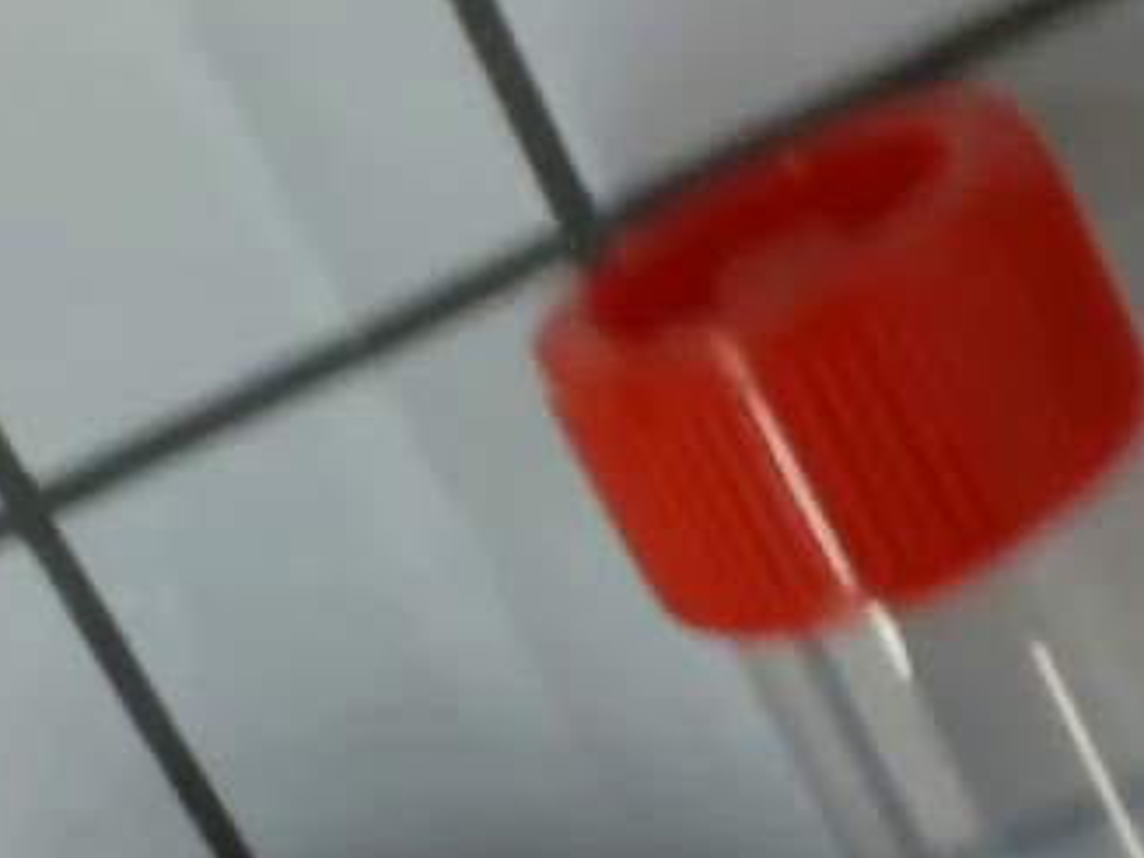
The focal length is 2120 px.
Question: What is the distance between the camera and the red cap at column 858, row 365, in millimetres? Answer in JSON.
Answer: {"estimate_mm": 107}

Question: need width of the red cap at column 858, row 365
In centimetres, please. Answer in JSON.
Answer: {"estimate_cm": 2.9}

